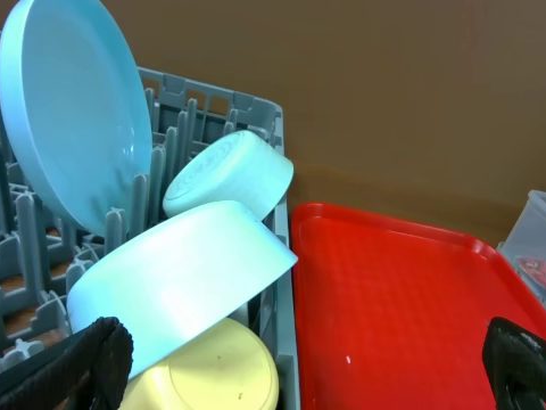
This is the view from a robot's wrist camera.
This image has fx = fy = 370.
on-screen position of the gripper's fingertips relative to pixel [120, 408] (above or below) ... above
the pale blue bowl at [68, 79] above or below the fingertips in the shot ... above
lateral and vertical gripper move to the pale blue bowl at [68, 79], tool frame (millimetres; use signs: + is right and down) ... [-174, -38]
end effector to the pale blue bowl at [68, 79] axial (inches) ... 8.3
